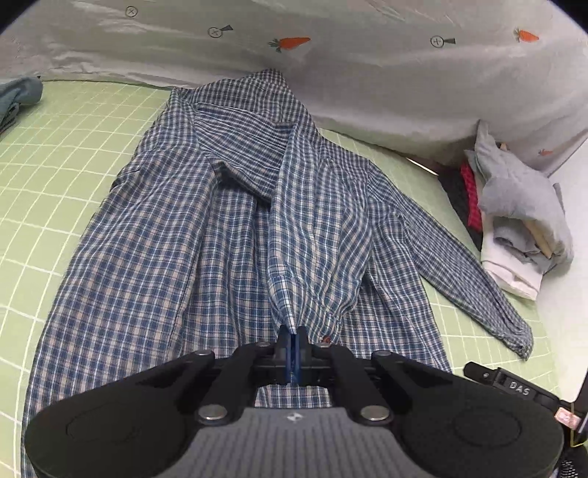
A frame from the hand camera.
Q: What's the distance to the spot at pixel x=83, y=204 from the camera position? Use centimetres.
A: 21.8 centimetres, roughly.
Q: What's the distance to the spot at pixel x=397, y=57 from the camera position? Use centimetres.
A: 37.1 centimetres, roughly.
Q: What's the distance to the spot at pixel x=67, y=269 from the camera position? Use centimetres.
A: 17.3 centimetres, roughly.
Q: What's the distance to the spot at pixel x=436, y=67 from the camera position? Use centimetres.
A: 37.1 centimetres, roughly.
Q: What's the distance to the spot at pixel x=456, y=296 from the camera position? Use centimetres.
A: 34.7 centimetres, roughly.
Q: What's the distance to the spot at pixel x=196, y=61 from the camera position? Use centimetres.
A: 39.6 centimetres, roughly.
